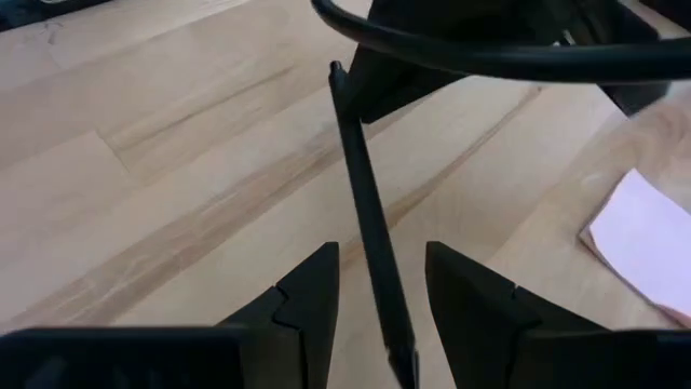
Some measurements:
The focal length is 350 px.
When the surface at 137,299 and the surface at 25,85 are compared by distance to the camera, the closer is the surface at 137,299.
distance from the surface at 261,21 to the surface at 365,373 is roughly 22.8 cm
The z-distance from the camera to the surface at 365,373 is 14.5 cm.
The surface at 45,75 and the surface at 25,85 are 1.1 cm apart.
